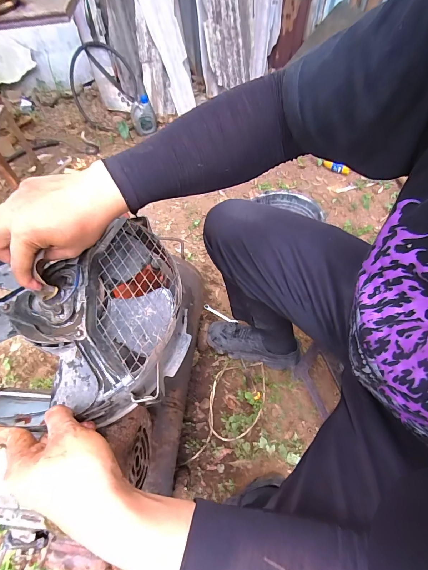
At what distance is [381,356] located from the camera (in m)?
0.289

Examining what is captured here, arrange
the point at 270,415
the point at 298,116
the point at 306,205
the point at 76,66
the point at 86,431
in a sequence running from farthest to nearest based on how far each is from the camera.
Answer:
the point at 76,66 → the point at 306,205 → the point at 270,415 → the point at 298,116 → the point at 86,431

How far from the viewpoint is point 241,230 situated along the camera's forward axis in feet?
1.786

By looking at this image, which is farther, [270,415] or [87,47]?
[87,47]

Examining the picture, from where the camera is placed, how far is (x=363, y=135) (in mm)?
287

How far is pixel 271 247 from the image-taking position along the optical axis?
1.756 feet

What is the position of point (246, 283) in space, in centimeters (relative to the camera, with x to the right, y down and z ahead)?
(6.7, 0.5, 57.7)

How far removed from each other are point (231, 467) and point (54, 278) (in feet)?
2.103

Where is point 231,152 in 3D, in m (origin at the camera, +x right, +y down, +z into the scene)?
(0.020, -0.146, 0.341)

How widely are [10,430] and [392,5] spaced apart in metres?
0.491

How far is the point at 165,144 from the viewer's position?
327 mm

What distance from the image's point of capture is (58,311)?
329 millimetres

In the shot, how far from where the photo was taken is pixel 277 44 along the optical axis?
1702 millimetres

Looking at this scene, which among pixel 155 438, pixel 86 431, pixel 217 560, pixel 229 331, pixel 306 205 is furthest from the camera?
pixel 306 205

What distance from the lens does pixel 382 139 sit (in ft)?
0.923

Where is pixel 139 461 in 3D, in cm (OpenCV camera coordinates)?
(-10.4, 24.9, 36.6)

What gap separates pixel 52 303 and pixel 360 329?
1.201ft

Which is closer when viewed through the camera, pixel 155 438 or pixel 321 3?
pixel 155 438

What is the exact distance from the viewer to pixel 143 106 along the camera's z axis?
1.601 m

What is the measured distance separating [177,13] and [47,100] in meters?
0.943

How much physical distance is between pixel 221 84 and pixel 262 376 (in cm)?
173.3

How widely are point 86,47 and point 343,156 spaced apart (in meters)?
1.859

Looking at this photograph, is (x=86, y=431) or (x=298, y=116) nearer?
(x=86, y=431)
